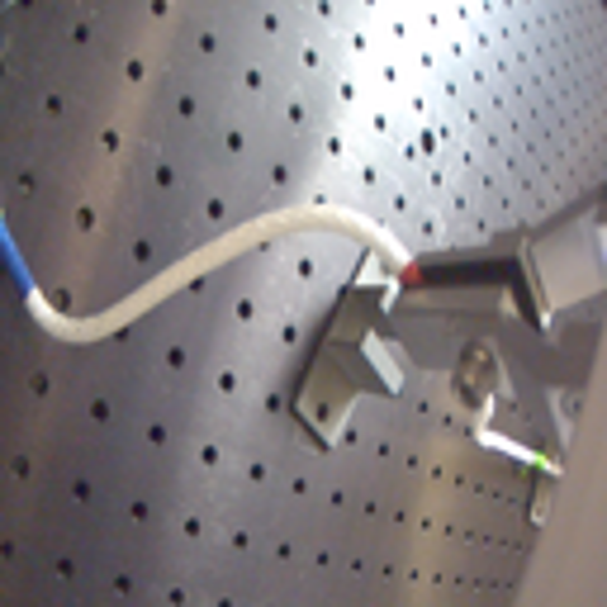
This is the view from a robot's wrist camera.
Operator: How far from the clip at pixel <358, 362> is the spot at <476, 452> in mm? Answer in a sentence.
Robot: The 3D distance between the spot at <476, 452> and the clip at pixel <358, 362> comes to 140 mm.
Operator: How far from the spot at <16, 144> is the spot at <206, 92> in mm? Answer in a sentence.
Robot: The 3D distance between the spot at <206, 92> and the spot at <16, 144> comes to 81 mm.
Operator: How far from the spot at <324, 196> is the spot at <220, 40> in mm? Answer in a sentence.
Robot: The 3D distance between the spot at <220, 40> and the spot at <324, 196> comes to 75 mm.
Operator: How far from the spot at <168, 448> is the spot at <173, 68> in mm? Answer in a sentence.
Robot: The 3D distance between the spot at <173, 68> and the spot at <168, 448> comes to 117 mm.
